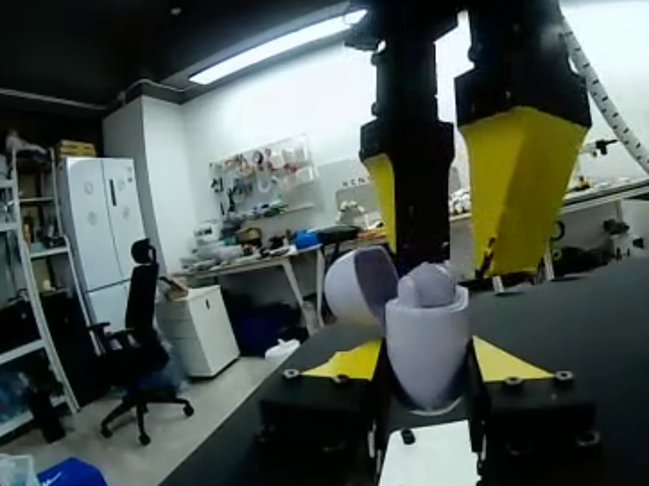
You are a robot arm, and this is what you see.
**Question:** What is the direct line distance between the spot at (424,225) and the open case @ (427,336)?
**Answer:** 3.8 cm.

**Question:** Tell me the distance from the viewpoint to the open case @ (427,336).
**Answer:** 9.2 cm.

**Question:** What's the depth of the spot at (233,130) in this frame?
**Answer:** 366.0 cm.

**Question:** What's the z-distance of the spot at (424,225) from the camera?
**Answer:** 11.6 cm.

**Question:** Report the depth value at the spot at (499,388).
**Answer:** 7.3 cm.

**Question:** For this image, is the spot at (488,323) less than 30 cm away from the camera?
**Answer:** No.

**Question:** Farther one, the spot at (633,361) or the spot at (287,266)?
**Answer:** The spot at (287,266).

